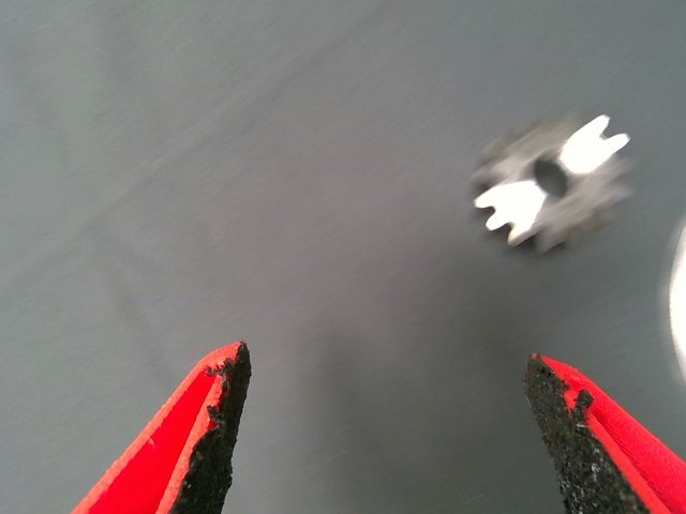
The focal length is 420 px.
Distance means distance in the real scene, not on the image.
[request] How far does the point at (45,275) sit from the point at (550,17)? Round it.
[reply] 9 inches.
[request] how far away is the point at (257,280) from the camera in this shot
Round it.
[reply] 6 inches.
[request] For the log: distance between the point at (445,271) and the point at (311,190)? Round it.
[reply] 2 inches.
